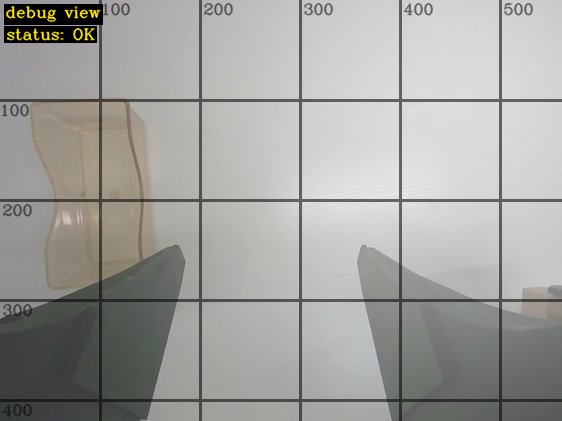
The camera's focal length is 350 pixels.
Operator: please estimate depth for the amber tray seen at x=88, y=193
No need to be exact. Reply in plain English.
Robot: The camera depth at the amber tray seen at x=88, y=193 is 344 millimeters.
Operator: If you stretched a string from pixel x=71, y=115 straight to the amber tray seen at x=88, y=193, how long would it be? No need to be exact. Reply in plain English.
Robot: As the crow flies, pixel x=71, y=115 to the amber tray seen at x=88, y=193 is 76 millimeters.
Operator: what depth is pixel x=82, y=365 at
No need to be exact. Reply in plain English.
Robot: Pixel x=82, y=365 sits 75 millimeters from the camera.
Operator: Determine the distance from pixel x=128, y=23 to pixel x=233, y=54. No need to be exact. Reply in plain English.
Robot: A straight line from pixel x=128, y=23 to pixel x=233, y=54 would be 109 millimeters long.
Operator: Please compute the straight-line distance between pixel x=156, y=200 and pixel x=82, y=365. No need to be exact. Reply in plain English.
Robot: The 3D distance between pixel x=156, y=200 and pixel x=82, y=365 comes to 298 millimeters.
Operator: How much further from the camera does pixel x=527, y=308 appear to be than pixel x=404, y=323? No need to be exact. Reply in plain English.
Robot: From the viewpoint, pixel x=527, y=308 is farther than pixel x=404, y=323 by approximately 274 millimeters.
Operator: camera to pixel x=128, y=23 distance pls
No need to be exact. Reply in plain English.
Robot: From the lens, pixel x=128, y=23 is about 349 millimeters away.
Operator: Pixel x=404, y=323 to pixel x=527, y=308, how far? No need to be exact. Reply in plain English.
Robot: The vector from pixel x=404, y=323 to pixel x=527, y=308 has a length of 365 millimeters.
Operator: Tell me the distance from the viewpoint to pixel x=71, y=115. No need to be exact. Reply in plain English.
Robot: In this image, the depth of pixel x=71, y=115 is roughly 316 millimeters.
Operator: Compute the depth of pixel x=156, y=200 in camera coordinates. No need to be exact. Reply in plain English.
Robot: Looking through the camera, pixel x=156, y=200 is about 356 millimeters away.
